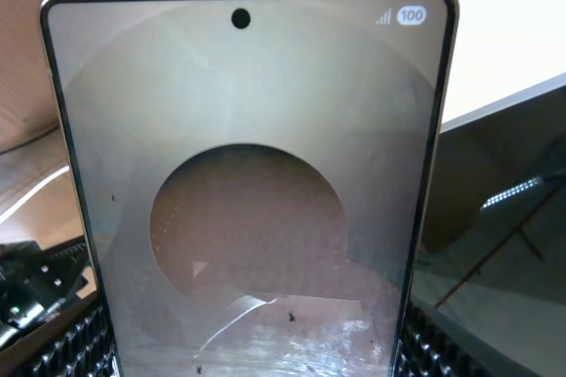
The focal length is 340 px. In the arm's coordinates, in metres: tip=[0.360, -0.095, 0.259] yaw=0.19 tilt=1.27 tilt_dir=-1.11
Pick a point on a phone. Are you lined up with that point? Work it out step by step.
Phone: at (251, 108)
Where the gripper would land, going straight down: (257, 309)
Gap right in the picture ≈ 0.032 m
Gap up in the picture ≈ 0.016 m
Picture right, in the arm's axes = (cos(yaw), sin(yaw)) = (cos(0.19), sin(0.19)) = (0.982, 0.189)
Picture up, in the arm's axes = (-sin(yaw), cos(yaw)) = (-0.189, 0.982)
Move = gap right × picture right + gap up × picture up = 0.032 × (0.982, 0.189) + 0.016 × (-0.189, 0.982) = (0.028, 0.022) m
Goal = tip + move = (0.360, -0.095) + (0.028, 0.022) = (0.388, -0.073) m
Length of the move = √(0.028² + 0.022²) = 0.036 m
Lined up (within 0.02 m)? 0.036 ≥ 0.02, so no
